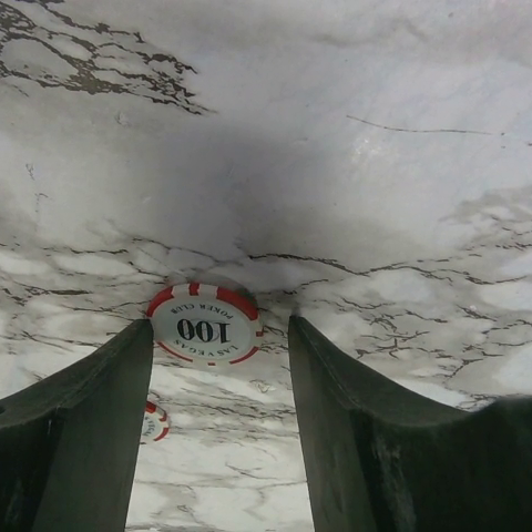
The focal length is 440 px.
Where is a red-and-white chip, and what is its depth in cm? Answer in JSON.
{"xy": [206, 324], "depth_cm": 14.5}
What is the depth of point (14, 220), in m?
0.12
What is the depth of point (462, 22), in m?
0.09
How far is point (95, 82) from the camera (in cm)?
9.6
